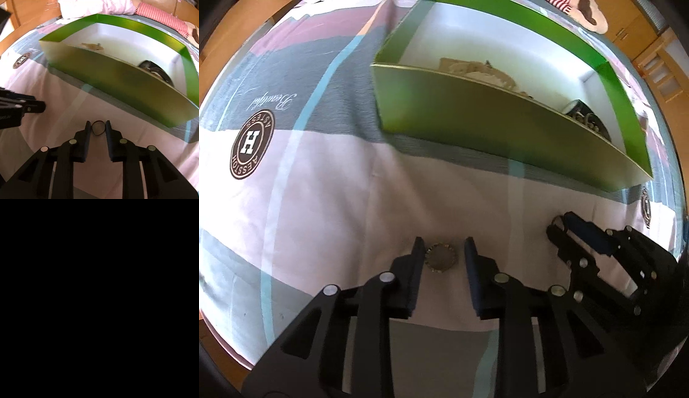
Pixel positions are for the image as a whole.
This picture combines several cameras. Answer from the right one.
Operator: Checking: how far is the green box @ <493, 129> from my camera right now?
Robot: ~4.5 inches
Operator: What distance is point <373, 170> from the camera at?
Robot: ~5.2 inches
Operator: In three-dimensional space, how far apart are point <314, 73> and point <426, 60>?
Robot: ~5.0 inches
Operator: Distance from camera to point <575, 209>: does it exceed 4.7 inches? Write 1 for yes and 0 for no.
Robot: 1
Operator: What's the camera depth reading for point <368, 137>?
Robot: ~5.3 inches
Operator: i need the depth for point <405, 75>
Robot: ~3.0 inches
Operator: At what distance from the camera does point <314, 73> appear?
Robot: ~5.5 inches
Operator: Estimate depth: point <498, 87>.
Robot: ~3.1 inches
